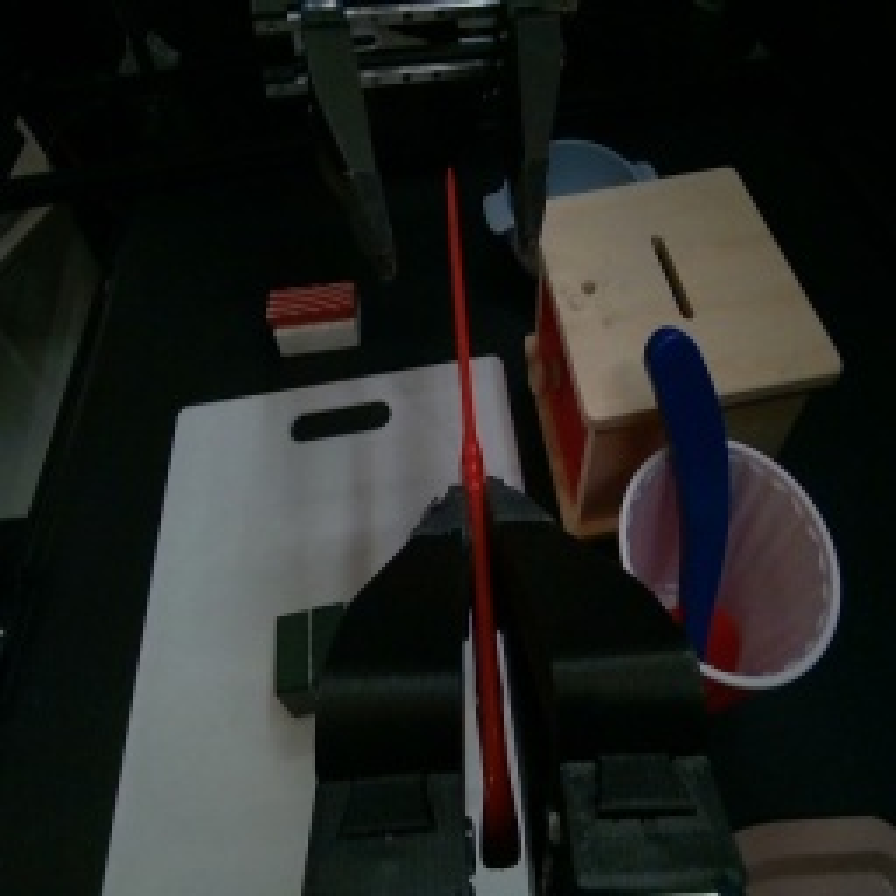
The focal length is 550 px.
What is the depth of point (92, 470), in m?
0.436
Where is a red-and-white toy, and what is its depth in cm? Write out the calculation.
Location: (316, 323)
Opposite edges: (267, 325), (358, 313)
Apparent size = √((358 − 267)² + (325 − 313)²) = 92 px
True size ≈ 7.7 cm
Distance = focal length × true size / apparent size = 550 × 7.7 / 92 = 46.0 cm
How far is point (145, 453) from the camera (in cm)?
44.3
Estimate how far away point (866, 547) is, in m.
0.378
